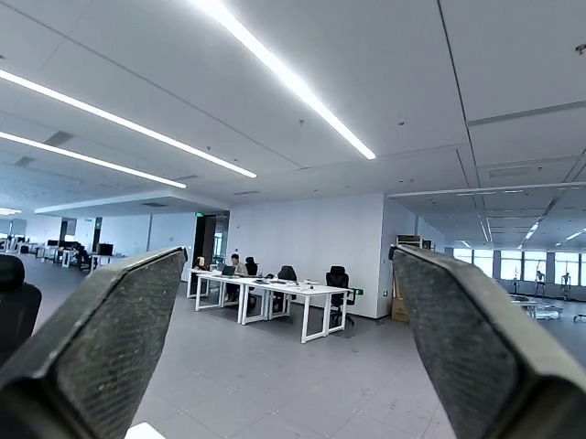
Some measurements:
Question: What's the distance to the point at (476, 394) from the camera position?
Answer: Approx. 5.7 cm

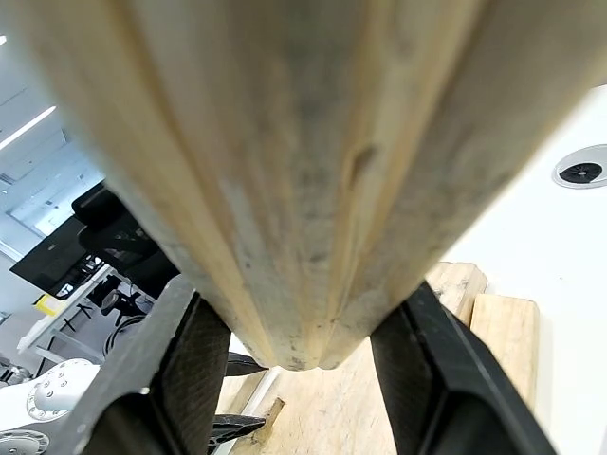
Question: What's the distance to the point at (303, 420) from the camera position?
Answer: Approx. 23.4 cm

